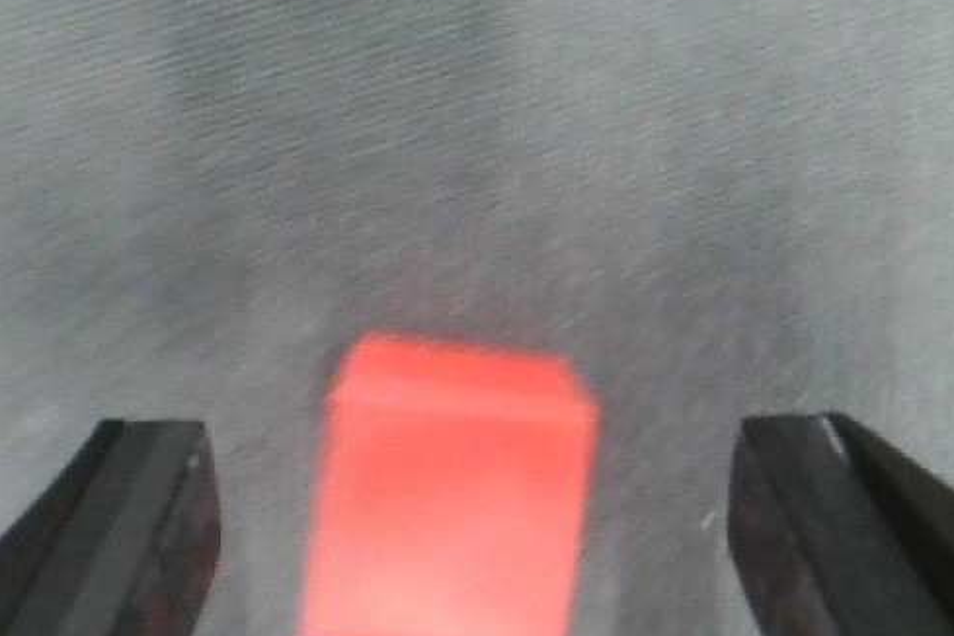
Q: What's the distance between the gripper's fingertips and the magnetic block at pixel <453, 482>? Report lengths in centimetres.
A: 1.2 centimetres
